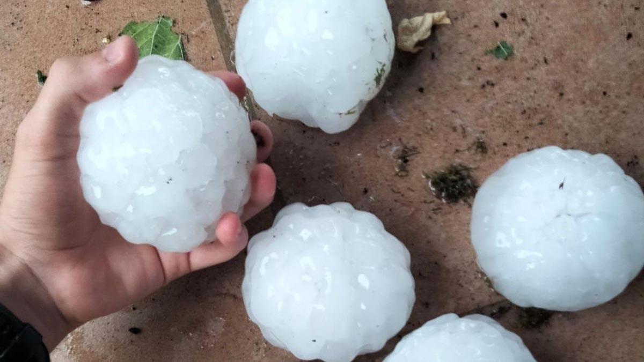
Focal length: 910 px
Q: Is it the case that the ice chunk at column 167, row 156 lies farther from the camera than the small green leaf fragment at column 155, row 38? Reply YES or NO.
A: NO.
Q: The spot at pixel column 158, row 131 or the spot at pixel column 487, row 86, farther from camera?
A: The spot at pixel column 487, row 86.
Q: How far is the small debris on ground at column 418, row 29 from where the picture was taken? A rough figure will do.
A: 52 cm.
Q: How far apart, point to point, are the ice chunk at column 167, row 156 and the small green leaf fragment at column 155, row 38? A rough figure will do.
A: 13 cm.
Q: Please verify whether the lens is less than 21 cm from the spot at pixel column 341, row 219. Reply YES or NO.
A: NO.
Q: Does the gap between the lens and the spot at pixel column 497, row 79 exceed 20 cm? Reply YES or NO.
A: YES.
